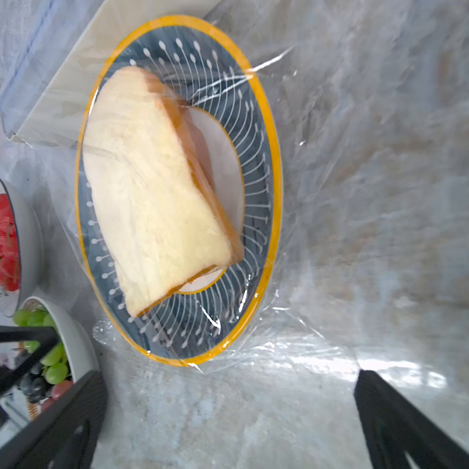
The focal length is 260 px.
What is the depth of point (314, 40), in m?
0.143
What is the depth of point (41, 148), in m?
0.377
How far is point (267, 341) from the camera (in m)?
0.172
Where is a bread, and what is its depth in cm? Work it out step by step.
Pixel: (170, 235)
Edge pixels: (104, 84), (186, 281)
Size in the image = √((186 - 104)² + (281 - 84)²) = 213 px
Real size ≈ 14.6 cm
Distance = focal length · real size / size in the image = 260 · 14.6 / 213 = 17.8 cm
